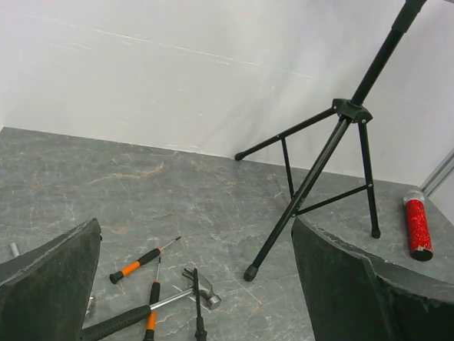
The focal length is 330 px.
(1) Determine whether the hammer is within 6 in of the end-effector fingertips.
Solution: No
